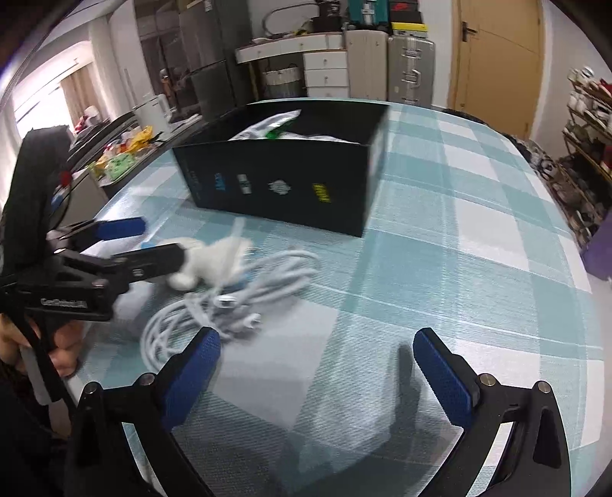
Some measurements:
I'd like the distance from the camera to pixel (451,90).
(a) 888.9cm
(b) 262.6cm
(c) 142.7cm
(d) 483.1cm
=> c
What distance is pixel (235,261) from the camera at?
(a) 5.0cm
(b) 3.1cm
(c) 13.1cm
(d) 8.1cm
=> c
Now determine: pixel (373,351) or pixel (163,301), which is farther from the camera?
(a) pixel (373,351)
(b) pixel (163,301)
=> b
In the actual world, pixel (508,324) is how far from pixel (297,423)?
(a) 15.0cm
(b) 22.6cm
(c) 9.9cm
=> a
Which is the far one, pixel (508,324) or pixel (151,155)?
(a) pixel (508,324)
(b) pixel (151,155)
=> b
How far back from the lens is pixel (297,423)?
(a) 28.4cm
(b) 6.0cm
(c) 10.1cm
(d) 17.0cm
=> c
